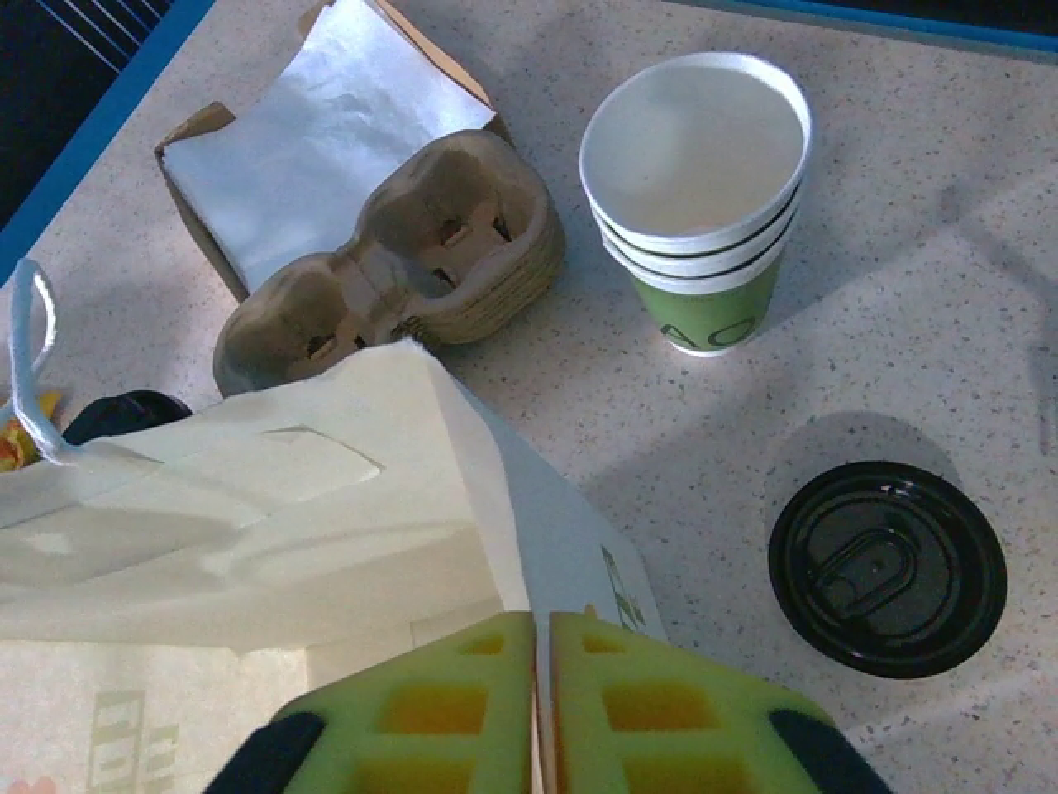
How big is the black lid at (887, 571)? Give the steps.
Actual span ≈ 8.9 cm
Edge pixels: (842, 662), (935, 477)
Apparent span = √((935 - 842)² + (662 - 477)²) = 207 px
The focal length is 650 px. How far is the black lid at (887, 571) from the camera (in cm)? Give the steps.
Depth = focal length × actual span / apparent span = 650 × 8.9 / 207 = 27.9 cm
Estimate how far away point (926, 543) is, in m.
0.28
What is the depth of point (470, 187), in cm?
38.7
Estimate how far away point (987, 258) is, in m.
0.34
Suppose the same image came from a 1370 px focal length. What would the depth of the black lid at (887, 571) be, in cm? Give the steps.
Depth = focal length × actual span / apparent span = 1370 × 8.9 / 207 = 58.9 cm
